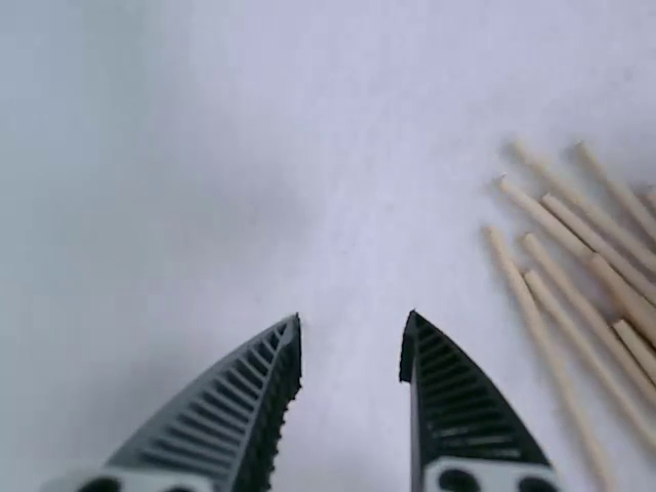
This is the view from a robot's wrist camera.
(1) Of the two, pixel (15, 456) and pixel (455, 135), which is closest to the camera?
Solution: pixel (455, 135)
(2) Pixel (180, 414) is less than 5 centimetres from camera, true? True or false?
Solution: False
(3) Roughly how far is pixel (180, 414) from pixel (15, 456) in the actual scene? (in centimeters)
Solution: 19.4
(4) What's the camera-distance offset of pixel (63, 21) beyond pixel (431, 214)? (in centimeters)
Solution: 3.1
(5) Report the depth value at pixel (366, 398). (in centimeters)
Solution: 19.6
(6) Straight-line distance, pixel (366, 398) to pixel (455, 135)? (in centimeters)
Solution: 11.6
